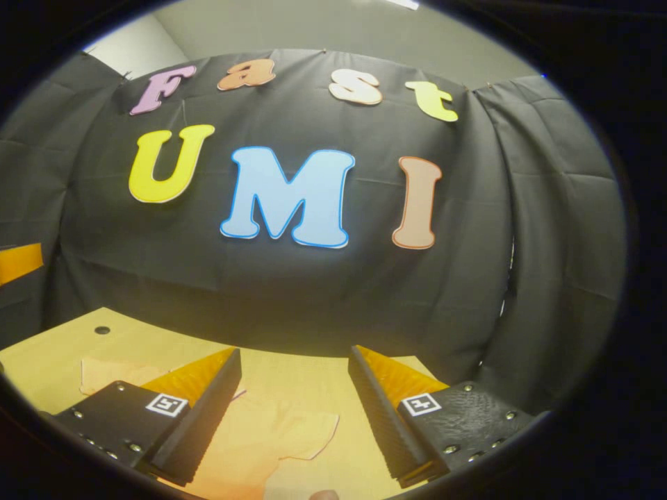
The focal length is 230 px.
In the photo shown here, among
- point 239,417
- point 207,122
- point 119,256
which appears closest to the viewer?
point 239,417

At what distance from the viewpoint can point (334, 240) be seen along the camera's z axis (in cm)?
57.7

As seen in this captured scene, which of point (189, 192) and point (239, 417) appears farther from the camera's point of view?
point (189, 192)

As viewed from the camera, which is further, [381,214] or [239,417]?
[381,214]

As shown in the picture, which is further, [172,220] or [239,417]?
[172,220]

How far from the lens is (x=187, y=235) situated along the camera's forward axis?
0.517 meters

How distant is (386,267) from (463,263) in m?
0.272

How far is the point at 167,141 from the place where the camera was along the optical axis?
19.85 inches

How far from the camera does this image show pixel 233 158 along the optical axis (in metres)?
0.545

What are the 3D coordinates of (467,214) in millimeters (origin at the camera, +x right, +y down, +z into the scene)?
(447, -133, 632)

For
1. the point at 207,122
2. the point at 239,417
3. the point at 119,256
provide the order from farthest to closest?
the point at 207,122 > the point at 119,256 > the point at 239,417

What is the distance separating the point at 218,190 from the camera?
1.760 feet

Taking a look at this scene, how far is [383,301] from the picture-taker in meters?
0.600

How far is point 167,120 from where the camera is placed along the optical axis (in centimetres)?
50.3

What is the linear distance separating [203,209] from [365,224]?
0.446m

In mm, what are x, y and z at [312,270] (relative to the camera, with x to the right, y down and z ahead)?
(-54, 60, 570)

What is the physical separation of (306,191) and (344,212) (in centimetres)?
12.0

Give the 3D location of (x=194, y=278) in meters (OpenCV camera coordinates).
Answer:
(-0.375, 0.087, 0.518)

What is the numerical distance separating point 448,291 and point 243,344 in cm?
63.1

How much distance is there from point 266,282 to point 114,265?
0.539 m

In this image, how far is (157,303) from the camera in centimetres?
49.1

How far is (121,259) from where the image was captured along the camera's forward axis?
46.6 centimetres

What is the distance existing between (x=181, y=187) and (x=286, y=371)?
0.637 metres
